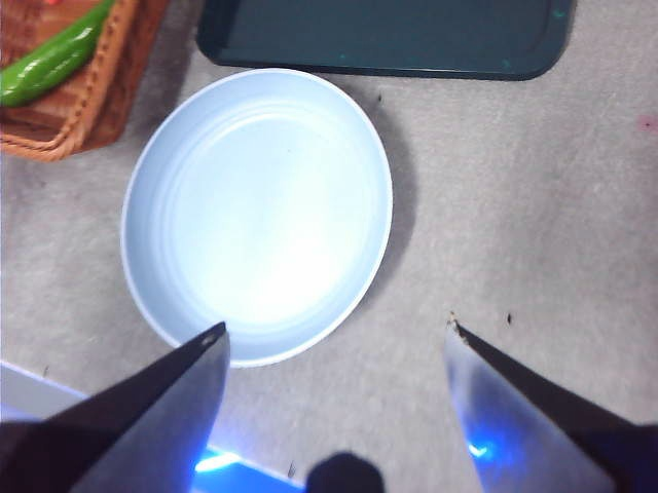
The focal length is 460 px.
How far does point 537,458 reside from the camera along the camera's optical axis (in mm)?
86

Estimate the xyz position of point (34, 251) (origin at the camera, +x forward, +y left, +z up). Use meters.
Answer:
(0.396, 0.258, -0.005)

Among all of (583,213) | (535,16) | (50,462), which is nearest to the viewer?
(50,462)

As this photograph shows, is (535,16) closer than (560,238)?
No

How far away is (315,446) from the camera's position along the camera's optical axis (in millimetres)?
291

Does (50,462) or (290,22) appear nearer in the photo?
(50,462)

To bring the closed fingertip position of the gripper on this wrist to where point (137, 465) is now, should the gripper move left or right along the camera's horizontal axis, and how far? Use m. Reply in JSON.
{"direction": "left", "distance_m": 0.035}

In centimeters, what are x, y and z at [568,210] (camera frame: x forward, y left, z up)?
(26.8, -13.3, 2.0)

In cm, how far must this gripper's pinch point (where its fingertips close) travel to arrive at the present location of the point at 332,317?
14.9

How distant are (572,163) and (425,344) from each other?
0.14 m

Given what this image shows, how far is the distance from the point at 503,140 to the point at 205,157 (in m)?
0.21

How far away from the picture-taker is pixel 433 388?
10.80 inches

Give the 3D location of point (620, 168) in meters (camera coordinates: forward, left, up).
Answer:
(0.263, -0.160, 0.043)

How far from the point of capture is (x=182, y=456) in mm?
99

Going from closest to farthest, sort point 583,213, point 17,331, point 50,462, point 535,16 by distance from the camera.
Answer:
1. point 50,462
2. point 583,213
3. point 535,16
4. point 17,331

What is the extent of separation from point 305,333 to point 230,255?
0.284 feet

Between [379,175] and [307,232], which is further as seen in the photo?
[307,232]

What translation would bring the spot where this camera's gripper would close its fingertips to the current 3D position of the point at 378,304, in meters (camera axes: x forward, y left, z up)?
(0.160, -0.027, -0.012)

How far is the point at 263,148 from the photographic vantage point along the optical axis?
34.1cm

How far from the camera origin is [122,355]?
0.35 metres

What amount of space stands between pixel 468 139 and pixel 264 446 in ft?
0.78

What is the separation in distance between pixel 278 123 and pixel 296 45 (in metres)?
0.06

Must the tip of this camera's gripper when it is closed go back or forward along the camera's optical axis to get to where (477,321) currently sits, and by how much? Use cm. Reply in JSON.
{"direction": "forward", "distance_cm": 13.9}

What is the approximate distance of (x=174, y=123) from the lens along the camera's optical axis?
1.106 ft

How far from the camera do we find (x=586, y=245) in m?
0.26

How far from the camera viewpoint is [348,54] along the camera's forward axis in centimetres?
32.5
